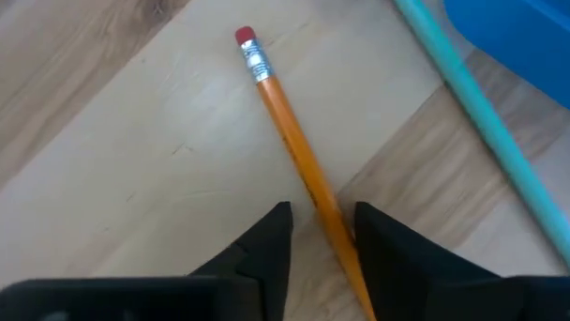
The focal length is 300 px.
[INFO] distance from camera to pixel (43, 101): 0.105 m.
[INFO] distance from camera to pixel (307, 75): 0.101 m.
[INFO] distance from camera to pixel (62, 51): 0.104 m.
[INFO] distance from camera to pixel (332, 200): 0.098 m.
